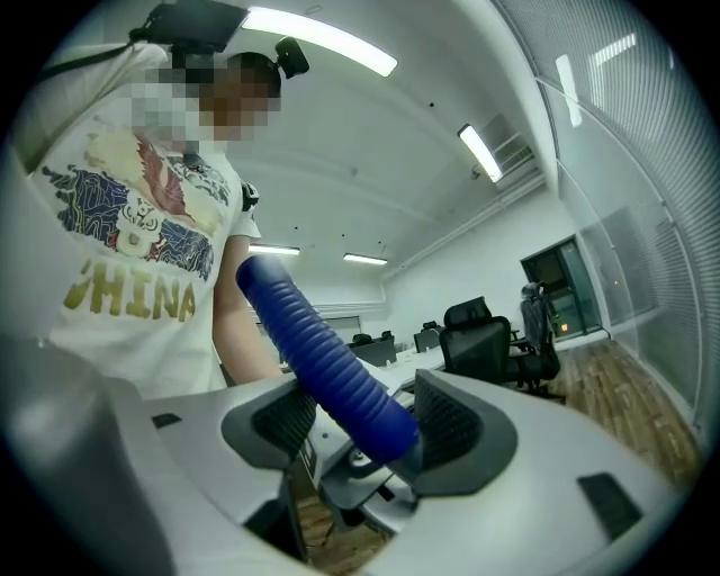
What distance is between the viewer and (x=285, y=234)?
3.495 metres

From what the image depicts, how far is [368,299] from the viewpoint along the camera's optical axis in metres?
5.281

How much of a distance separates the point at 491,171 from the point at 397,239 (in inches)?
109.32

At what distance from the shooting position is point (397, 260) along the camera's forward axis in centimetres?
511.0

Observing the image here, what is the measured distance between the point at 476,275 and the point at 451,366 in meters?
2.993

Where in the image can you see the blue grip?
(327, 360)

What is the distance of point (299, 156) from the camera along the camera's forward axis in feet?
6.699

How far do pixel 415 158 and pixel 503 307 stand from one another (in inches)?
128.90

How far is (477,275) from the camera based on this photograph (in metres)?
3.303

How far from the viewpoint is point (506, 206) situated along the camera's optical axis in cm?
265.6

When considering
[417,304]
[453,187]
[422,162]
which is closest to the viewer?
[422,162]

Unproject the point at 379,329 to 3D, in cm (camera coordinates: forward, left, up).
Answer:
(535.1, -51.8, -129.5)

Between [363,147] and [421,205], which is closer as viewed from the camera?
[363,147]

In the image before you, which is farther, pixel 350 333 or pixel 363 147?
pixel 350 333

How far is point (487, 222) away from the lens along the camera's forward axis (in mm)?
3038

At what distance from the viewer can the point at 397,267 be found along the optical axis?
503.8cm

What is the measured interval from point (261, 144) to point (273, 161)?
317mm

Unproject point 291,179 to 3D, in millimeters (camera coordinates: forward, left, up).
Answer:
(2348, 1158, 1772)
